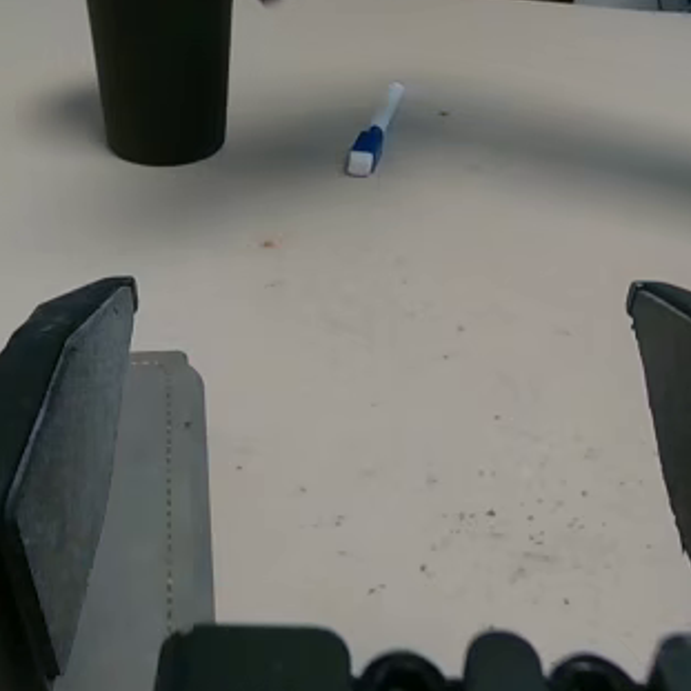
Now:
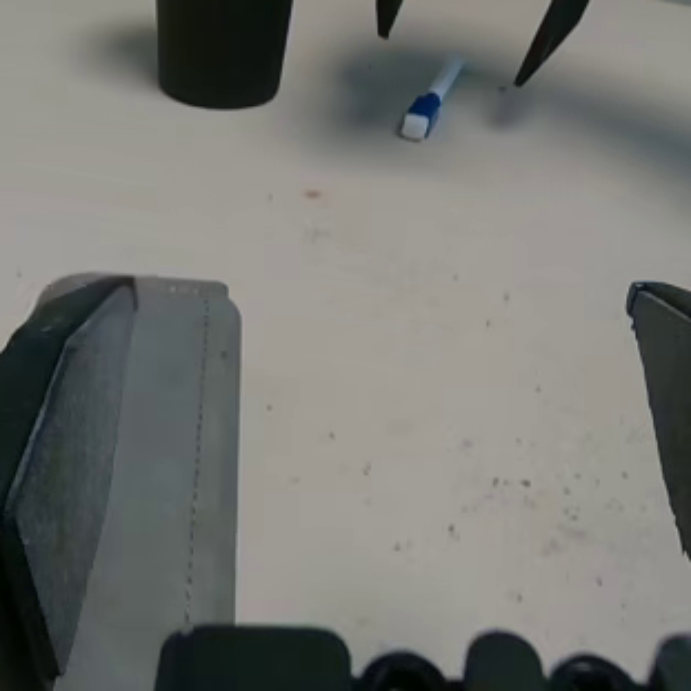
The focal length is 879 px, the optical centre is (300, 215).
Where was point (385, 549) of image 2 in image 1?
[360, 596]
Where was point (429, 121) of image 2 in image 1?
[374, 155]
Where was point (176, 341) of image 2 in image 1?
[141, 415]
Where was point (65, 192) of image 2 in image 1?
[23, 267]
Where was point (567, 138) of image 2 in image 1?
[509, 158]
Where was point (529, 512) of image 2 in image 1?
[496, 542]
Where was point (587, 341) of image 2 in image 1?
[541, 362]
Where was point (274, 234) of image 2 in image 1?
[231, 288]
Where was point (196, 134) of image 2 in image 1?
[147, 193]
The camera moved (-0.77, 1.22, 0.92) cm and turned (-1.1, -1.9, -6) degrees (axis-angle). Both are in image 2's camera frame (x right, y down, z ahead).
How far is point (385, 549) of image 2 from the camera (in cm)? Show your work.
Same point in image 1: (360, 596)
Lens distortion: small
With the camera's turn undone = (360, 596) rotated by (1.1, 1.9, 6) degrees = (350, 583)
Disparity in x = 350 - 385 = -35 px
Pixels from centre = 350 - 300 = 50 px
Depth = (focal length * move right - pixels from centre * move ahead) / disparity = (879 * (-0.77) - 50 * 0.92) / (-35) = (-676.83 - 46) / (-35) = -722.83 / (-35) = 20.7 cm
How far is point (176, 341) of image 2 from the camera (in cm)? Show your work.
Same point in image 1: (141, 415)
Lens distortion: small
With the camera's turn undone = (141, 415) rotated by (1.1, 1.9, 6) degrees = (153, 380)
Disparity in y = 380 - 341 = 39 px
Pixels from centre = 380 - 215 = 165 px
Depth = (focal length * move down - pixels from centre * move ahead) / disparity = (879 * 1.22 - 165 * 0.92) / 39 = (1072.38 - 151.8) / 39 = 920.58 / 39 = 23.6 cm
